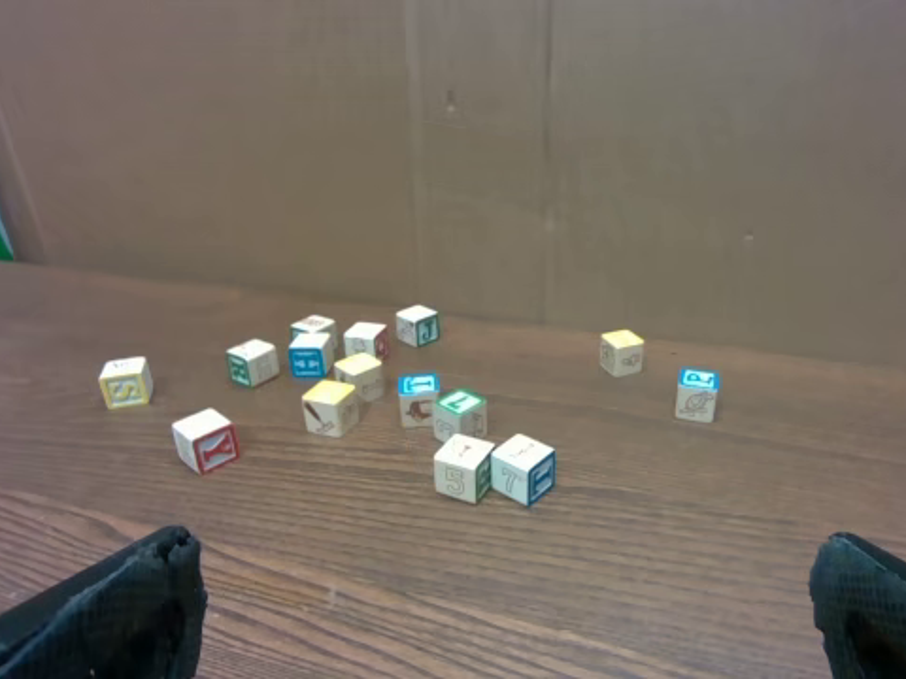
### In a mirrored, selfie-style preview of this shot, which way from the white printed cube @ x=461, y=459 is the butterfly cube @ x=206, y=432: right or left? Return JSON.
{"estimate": "right"}

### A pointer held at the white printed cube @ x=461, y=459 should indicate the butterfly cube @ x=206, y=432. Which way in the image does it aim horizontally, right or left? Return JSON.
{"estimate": "left"}

